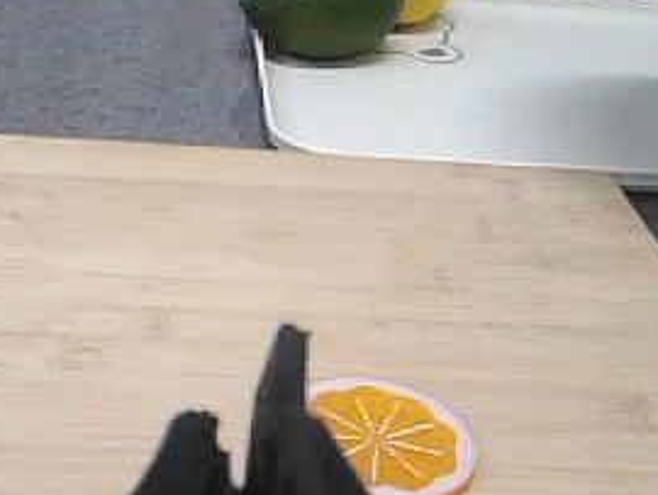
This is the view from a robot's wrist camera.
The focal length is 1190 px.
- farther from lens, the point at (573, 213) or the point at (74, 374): point at (573, 213)
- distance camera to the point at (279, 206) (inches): 18.8
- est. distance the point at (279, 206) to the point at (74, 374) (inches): 5.4
